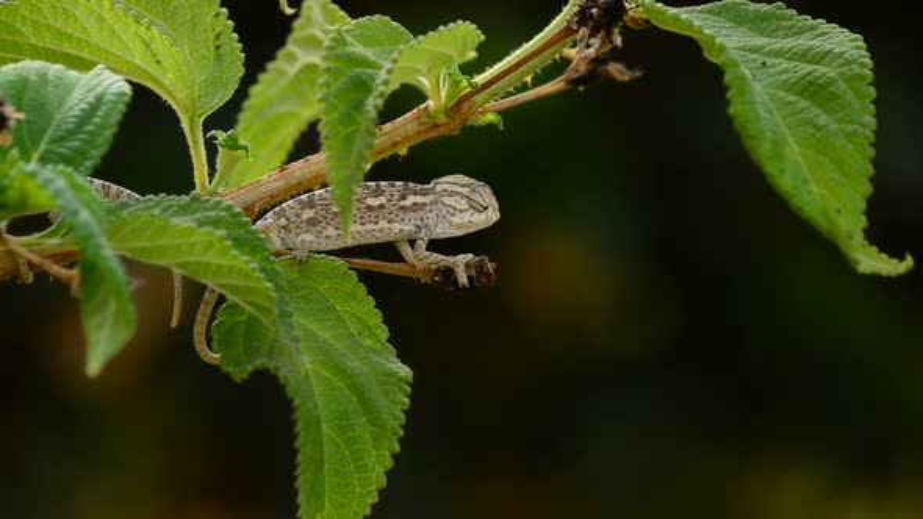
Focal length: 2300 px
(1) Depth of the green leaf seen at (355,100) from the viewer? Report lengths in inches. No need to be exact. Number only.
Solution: 13
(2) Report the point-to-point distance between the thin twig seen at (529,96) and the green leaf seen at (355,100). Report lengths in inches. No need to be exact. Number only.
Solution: 1
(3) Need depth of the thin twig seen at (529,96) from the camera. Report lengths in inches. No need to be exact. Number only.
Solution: 14
